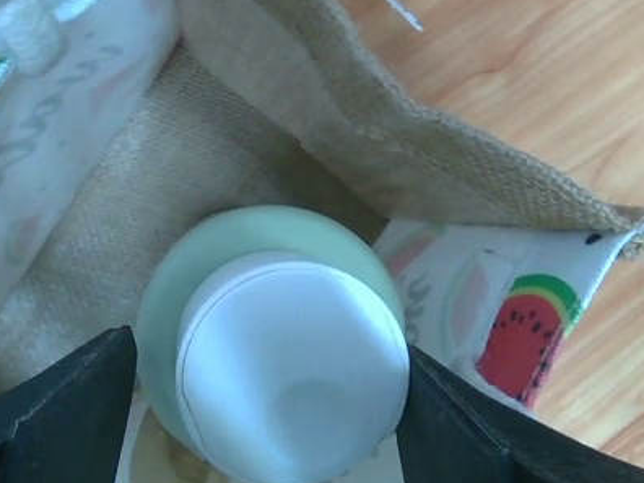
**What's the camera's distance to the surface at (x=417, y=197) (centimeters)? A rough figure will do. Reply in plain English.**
Along the camera's viewing axis, the surface at (x=417, y=197) is 20 centimeters out.

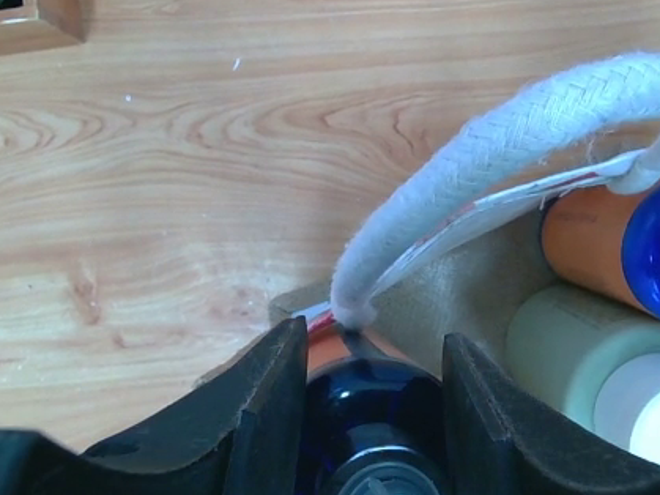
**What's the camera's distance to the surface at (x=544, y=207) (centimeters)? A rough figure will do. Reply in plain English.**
Along the camera's viewing axis, the surface at (x=544, y=207) is 34 centimeters out.

